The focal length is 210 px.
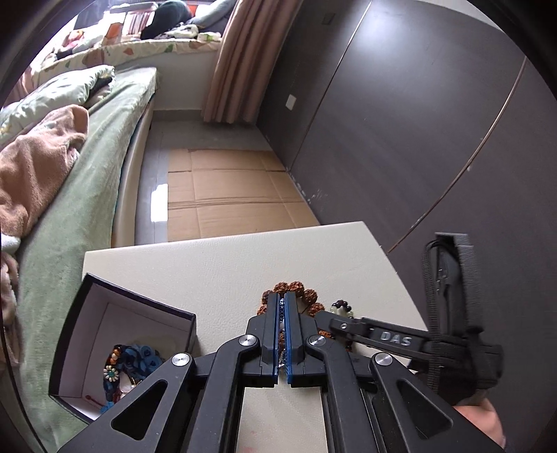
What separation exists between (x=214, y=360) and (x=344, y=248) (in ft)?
0.914

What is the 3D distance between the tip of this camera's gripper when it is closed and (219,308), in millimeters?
102

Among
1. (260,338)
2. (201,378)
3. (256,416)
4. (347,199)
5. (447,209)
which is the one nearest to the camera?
(201,378)

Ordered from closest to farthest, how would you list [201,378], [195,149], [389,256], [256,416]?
[201,378]
[256,416]
[389,256]
[195,149]

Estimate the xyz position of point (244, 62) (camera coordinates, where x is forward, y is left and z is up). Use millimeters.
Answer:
(977, 227, 1128)

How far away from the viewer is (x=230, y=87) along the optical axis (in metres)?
1.117

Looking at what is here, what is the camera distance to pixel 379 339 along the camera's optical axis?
11.9 centimetres

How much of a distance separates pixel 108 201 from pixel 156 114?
4.342 feet

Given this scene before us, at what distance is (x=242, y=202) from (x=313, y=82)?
2.430 ft

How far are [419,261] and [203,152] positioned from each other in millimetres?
1189

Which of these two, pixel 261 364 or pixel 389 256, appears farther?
pixel 389 256

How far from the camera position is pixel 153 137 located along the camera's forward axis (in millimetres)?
1066

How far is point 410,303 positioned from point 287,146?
1139mm

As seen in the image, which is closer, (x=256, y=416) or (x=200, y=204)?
(x=256, y=416)

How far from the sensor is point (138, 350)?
0.128 m

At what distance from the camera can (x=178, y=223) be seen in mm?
768

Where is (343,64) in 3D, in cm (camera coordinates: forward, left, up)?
(68.7, -28.4, 80.0)

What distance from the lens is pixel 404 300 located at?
0.940 ft

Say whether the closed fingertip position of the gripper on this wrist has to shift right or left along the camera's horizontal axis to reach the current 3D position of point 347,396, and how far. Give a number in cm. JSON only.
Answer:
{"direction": "right", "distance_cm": 2.0}

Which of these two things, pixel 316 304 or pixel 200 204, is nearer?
pixel 316 304

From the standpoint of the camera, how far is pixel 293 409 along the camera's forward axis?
6.29 inches

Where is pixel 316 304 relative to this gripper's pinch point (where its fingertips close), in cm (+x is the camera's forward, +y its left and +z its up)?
(9.9, -4.1, -3.4)

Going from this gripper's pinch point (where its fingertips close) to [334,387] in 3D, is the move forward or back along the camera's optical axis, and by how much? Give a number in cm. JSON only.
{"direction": "back", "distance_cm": 7.6}

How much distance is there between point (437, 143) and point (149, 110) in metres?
1.300

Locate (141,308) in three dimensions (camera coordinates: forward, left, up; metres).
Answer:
(0.148, 0.117, -0.056)

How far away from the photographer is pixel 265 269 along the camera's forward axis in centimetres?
25.1

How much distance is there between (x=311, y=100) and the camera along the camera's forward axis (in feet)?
3.053
